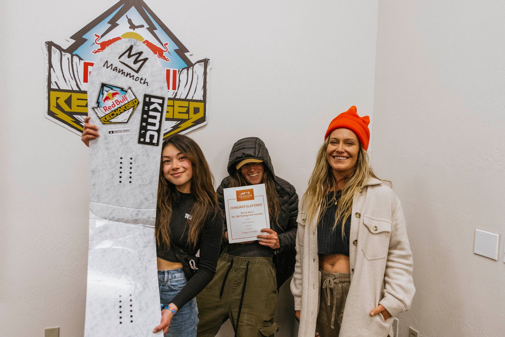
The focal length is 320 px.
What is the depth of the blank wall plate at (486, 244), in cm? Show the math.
Edge pixels: (475, 229), (497, 259)
Actual size ~ 15.8 cm
Apparent size = sqrt((497 - 475)**2 + (259 - 229)**2) = 37 px
Distance = focal length * actual size / apparent size = 320 * 15.8 / 37 = 136.6 cm
